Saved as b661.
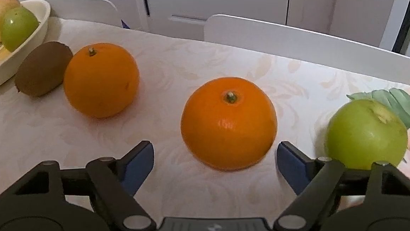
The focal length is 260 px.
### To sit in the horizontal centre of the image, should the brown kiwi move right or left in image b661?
right

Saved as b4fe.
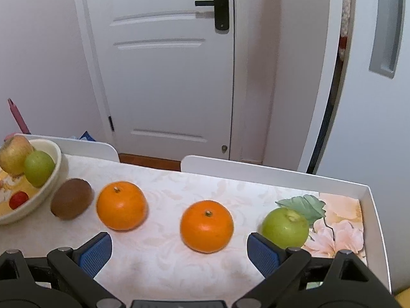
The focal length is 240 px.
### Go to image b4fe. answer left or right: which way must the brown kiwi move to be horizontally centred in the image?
right

